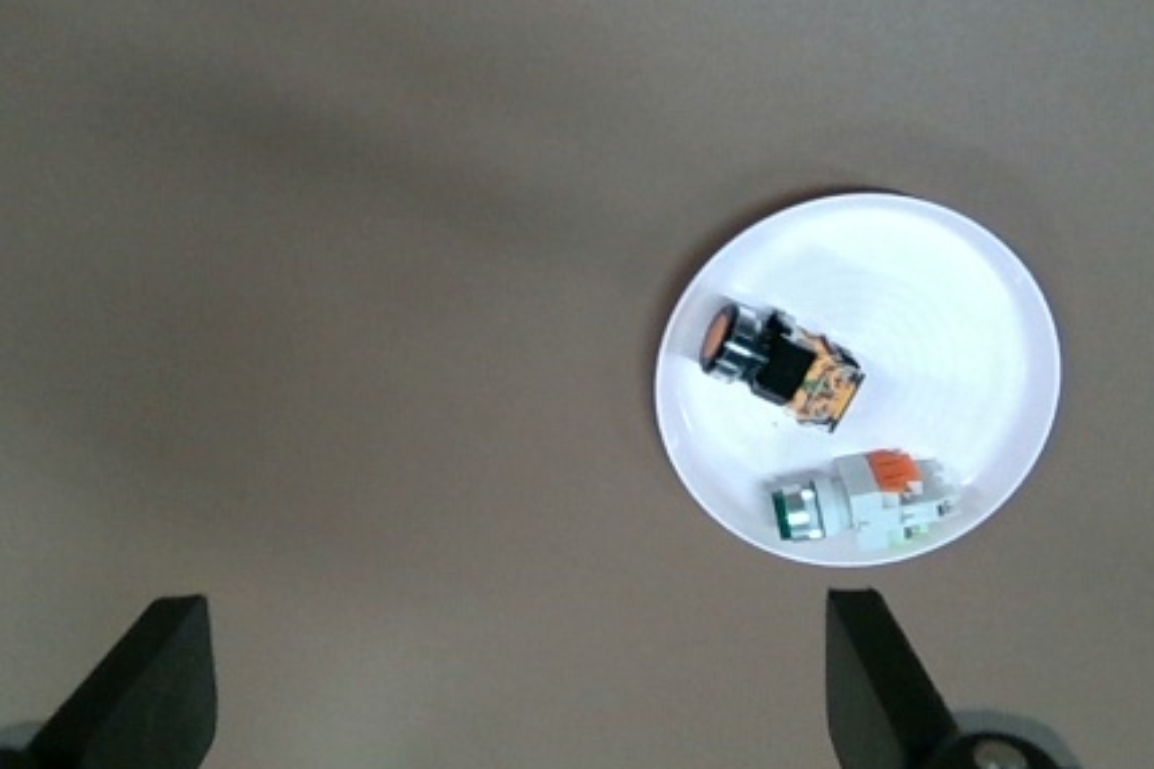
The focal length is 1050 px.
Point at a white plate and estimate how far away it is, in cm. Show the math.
Pixel: (942, 315)
Edges: (657, 380), (1058, 380)
Span in the image = 1058 - 657 = 401 px
Physical span ~ 18.5 cm
Distance from the camera = focal length * physical span / span in the image = 1050 * 18.5 / 401 = 48.4 cm
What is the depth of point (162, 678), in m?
0.131
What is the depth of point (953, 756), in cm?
10.5
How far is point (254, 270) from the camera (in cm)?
49.3
